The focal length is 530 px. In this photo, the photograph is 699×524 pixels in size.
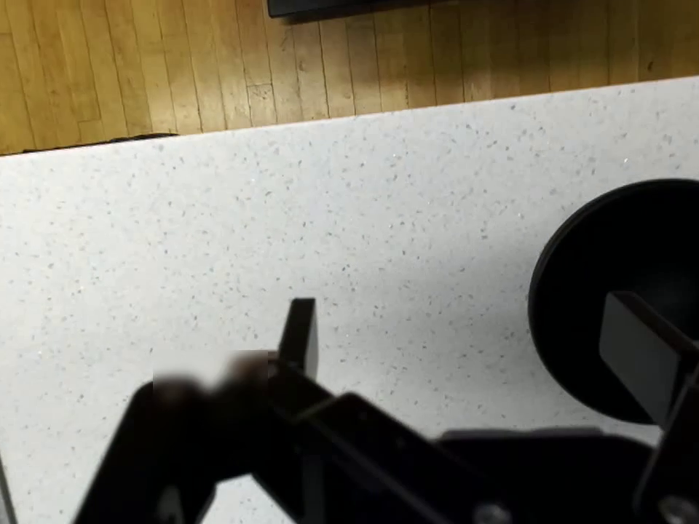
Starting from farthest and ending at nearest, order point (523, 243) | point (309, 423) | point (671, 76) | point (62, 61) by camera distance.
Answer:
point (62, 61)
point (671, 76)
point (523, 243)
point (309, 423)

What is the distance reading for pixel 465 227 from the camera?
1.028ft

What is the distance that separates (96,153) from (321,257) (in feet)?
0.502

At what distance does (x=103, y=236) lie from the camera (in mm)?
340

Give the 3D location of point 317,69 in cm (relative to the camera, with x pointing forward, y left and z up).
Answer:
(116.6, 6.9, 42.0)

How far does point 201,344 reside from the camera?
1.128ft

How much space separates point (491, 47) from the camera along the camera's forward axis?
42.44 inches

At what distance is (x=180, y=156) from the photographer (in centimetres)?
32.6

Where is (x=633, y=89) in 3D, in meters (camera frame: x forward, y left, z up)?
(0.291, -0.156, 0.095)

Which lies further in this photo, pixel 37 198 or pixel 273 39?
pixel 273 39

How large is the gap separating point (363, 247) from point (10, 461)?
0.947 ft

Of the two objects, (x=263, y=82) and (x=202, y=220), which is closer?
(x=202, y=220)

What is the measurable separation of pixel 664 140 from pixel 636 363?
206mm

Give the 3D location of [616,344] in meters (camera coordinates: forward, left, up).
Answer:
(0.151, -0.076, -0.024)

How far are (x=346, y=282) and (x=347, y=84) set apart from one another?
922 millimetres

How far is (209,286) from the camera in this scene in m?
0.337

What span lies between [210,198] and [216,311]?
7.1 centimetres

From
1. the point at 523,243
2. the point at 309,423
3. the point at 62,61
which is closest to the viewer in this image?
the point at 309,423

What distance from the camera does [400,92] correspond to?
1137 mm

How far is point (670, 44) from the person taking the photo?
1008 mm

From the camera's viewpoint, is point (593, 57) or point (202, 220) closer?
point (202, 220)

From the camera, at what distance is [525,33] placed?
3.476 ft

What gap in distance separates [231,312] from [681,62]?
106.1 centimetres
